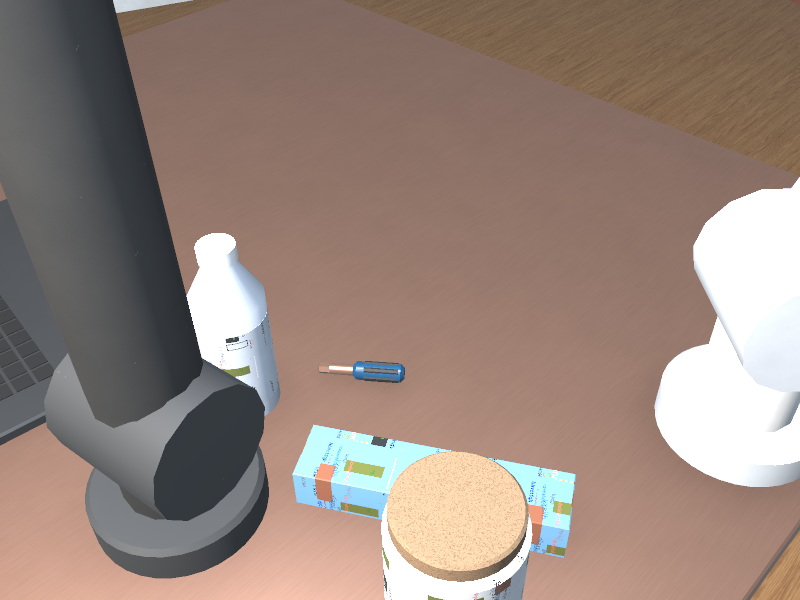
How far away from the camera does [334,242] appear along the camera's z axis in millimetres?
891

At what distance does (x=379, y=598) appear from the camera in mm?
583

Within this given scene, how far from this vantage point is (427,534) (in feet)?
1.543

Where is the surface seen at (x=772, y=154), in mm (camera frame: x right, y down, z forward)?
(995, -388, 2243)

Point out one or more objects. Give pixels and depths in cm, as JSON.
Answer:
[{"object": "bottle", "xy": [233, 317], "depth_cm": 63.0}]

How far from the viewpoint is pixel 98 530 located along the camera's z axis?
1.934 ft

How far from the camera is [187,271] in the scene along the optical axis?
858 mm

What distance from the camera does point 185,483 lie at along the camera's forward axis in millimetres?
542

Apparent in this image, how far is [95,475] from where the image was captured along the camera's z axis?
62.3 cm

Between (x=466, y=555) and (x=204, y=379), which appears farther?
(x=204, y=379)

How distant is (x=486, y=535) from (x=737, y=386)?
0.866ft

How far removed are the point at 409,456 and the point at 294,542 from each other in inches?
4.14

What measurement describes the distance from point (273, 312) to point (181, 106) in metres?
0.447

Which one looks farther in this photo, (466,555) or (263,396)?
(263,396)

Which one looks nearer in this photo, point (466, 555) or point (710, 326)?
point (466, 555)

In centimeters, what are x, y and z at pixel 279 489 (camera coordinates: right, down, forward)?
(-9.4, 14.7, 65.3)

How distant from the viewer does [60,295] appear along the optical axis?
0.458m

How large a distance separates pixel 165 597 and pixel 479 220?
0.509 metres
